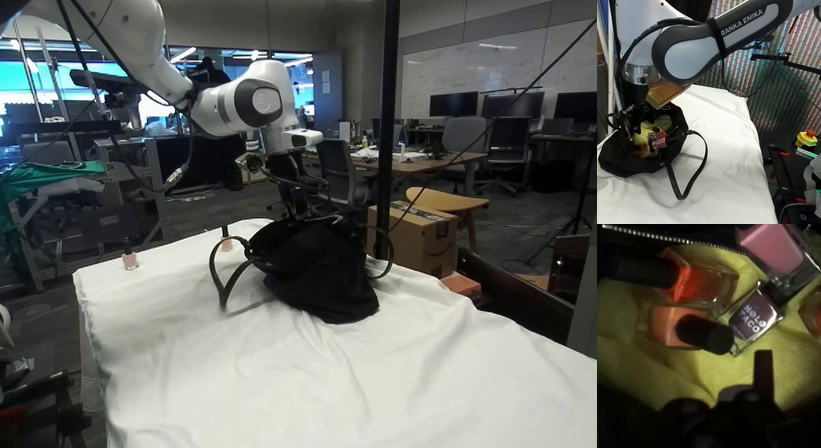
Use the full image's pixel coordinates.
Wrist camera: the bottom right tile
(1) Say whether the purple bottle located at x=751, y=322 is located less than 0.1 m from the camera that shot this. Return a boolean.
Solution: false
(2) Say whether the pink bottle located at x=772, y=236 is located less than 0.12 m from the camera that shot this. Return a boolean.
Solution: false
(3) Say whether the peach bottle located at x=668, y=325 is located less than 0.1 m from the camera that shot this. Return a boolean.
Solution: false
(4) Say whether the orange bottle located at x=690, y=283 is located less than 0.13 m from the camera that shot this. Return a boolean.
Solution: false
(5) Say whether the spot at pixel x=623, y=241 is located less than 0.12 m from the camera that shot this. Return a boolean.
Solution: false
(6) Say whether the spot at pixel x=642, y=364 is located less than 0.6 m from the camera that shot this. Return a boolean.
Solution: true
